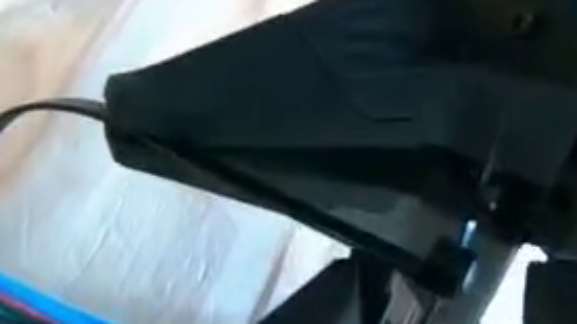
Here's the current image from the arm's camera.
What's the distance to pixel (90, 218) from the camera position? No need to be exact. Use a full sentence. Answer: The camera is separated from pixel (90, 218) by 170 mm.
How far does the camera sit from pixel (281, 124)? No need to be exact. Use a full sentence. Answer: Pixel (281, 124) has a depth from the camera of 104 mm.
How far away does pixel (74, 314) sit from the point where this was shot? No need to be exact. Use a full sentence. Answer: Along the camera's viewing axis, pixel (74, 314) is 157 mm out.
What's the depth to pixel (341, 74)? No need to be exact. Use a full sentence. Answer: In camera coordinates, pixel (341, 74) has a depth of 107 mm.
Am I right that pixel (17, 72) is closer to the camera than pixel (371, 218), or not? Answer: No.
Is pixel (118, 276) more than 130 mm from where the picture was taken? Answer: Yes.
